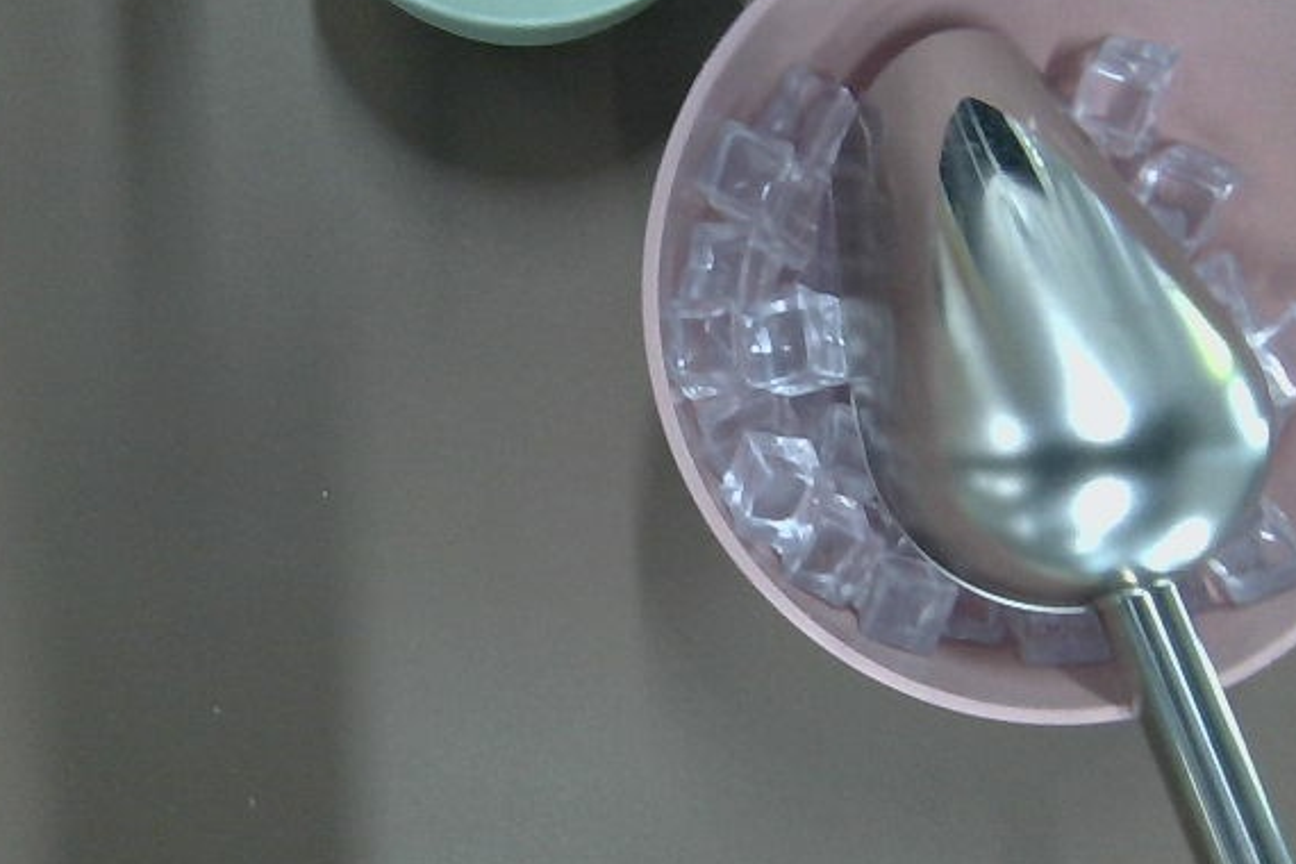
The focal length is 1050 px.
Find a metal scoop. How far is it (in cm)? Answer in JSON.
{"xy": [1067, 405], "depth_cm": 24.3}
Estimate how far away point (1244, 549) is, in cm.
26.9
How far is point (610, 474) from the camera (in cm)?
33.9
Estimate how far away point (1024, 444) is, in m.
0.246
